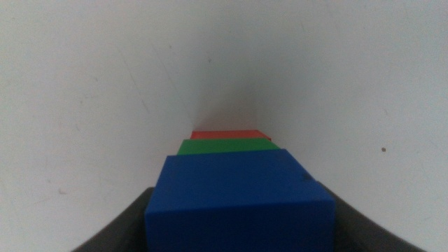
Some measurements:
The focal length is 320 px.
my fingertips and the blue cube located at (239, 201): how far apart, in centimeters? 1.7 centimeters.
